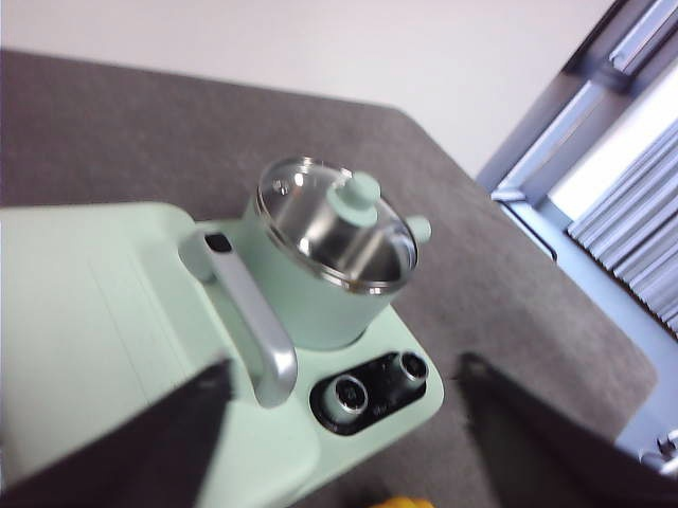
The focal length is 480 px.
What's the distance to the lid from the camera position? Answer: 382 mm
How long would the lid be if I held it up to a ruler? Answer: 151 mm
